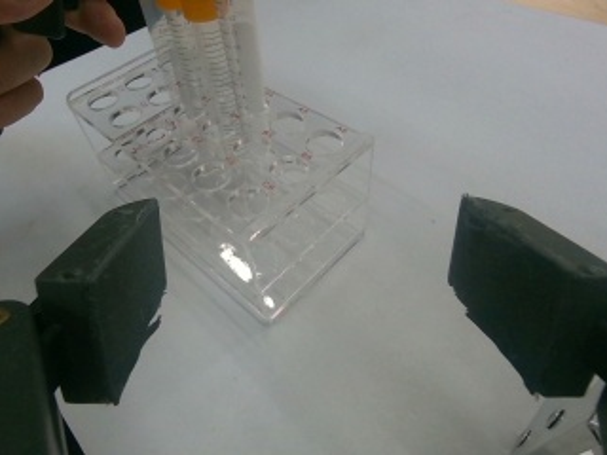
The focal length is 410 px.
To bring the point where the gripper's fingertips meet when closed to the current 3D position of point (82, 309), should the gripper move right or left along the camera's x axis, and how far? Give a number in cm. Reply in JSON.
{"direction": "left", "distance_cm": 3.9}

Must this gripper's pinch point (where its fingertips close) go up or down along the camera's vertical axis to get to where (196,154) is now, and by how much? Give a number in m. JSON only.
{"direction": "up", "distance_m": 0.043}

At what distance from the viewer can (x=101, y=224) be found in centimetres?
8.5

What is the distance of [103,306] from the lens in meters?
0.069

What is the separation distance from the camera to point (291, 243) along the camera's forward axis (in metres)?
0.200

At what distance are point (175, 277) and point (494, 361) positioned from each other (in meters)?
0.167

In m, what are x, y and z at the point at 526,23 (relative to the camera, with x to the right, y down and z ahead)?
(0.201, -0.185, 0.384)

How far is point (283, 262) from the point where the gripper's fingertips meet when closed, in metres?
0.082

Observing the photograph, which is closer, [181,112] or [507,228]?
[507,228]

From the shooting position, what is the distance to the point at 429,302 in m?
0.213

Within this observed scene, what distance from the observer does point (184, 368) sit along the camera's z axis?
0.642 ft

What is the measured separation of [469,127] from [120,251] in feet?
0.912

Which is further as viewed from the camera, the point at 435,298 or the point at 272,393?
the point at 435,298

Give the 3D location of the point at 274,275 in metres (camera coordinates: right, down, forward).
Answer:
(-0.014, 0.022, 0.189)

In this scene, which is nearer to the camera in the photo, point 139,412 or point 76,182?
point 139,412

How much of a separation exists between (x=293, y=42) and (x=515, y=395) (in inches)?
13.17

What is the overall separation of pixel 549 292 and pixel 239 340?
155mm

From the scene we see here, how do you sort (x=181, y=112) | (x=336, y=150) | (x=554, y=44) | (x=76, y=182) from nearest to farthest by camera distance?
1. (x=336, y=150)
2. (x=181, y=112)
3. (x=76, y=182)
4. (x=554, y=44)

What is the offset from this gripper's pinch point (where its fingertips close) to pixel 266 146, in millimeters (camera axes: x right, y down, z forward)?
(-19, -46, 77)

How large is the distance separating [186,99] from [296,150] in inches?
3.01

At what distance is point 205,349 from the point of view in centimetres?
20.1

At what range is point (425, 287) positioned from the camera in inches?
8.61

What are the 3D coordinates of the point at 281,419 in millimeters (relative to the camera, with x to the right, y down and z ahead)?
(-10, 85, 180)

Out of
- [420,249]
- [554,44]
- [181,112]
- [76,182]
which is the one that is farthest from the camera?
[554,44]

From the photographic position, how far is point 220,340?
20.4cm

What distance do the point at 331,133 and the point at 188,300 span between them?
0.115 m

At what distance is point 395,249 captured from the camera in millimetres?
234
